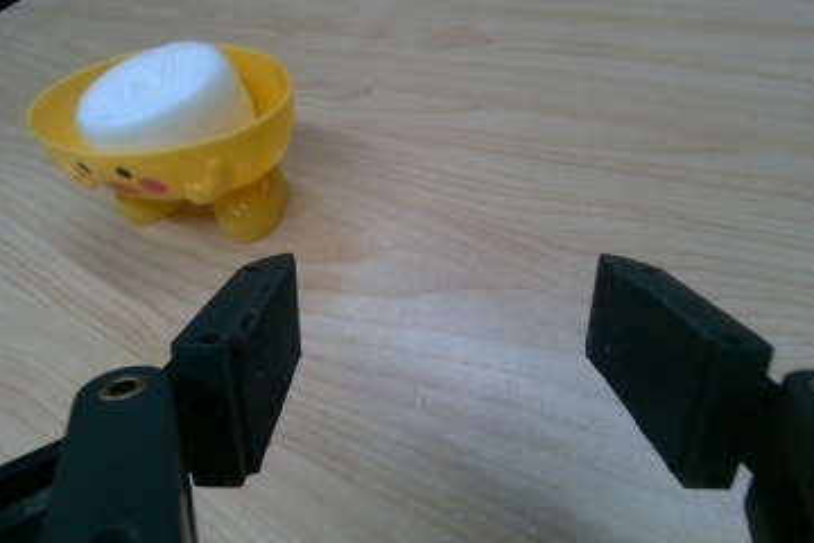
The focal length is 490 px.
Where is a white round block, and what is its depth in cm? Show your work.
Pixel: (161, 96)
Edges: (78, 122), (237, 76)
Size in pixels = sqrt((237 - 78)^2 + (122 - 76)^2) = 166 px
True size ≈ 6.1 cm
Depth = focal length * true size / size in pixels = 490 * 6.1 / 166 = 18.0 cm
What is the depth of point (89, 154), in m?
0.176
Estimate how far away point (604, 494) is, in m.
0.131
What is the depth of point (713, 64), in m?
0.235
